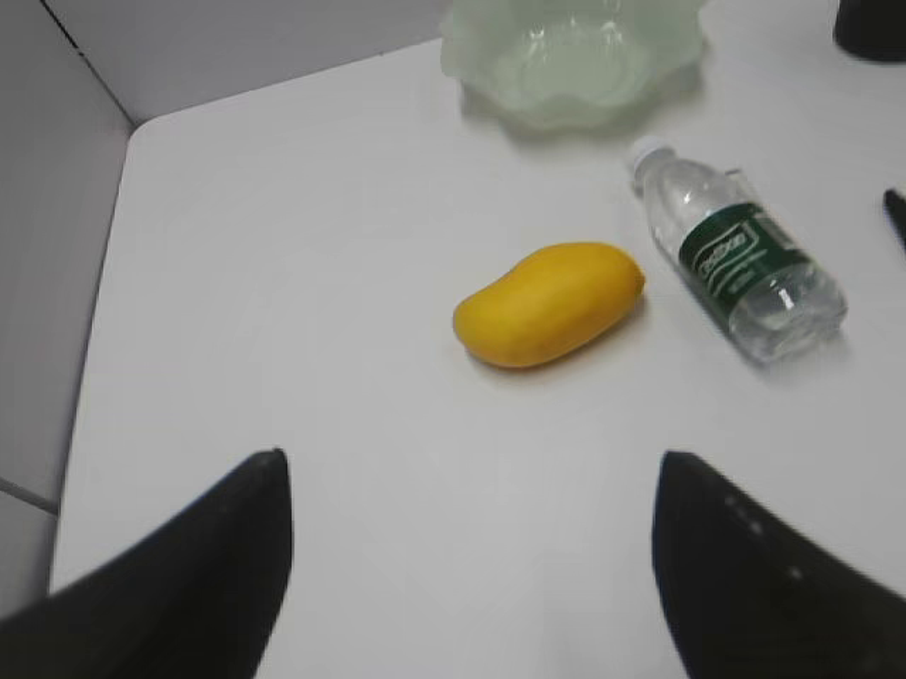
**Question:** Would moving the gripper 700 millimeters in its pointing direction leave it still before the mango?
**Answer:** no

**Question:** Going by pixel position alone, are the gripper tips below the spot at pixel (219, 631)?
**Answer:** no

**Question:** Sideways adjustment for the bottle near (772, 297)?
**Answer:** 166 millimeters right

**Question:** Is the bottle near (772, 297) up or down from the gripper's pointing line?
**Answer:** down

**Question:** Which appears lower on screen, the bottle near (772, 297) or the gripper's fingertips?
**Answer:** the gripper's fingertips

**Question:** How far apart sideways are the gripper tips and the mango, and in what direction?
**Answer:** 63 millimeters right

